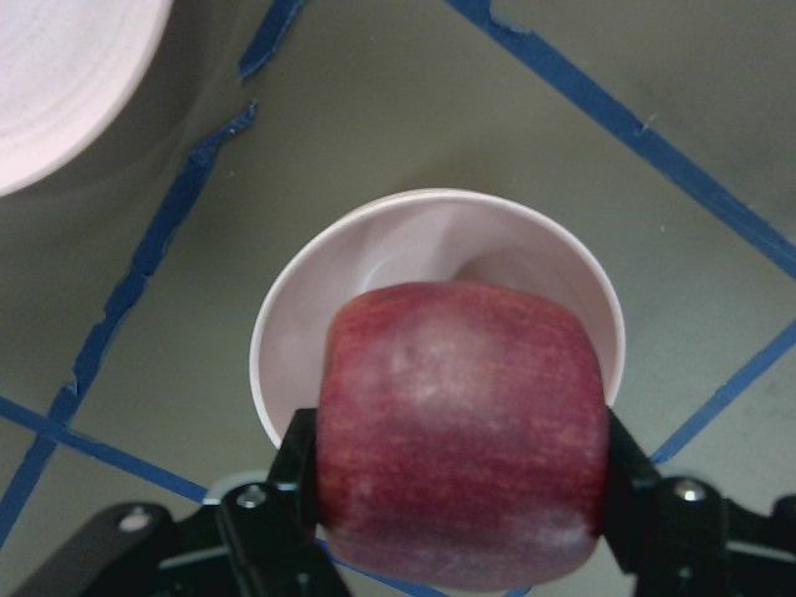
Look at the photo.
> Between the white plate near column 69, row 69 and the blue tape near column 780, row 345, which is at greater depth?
blue tape
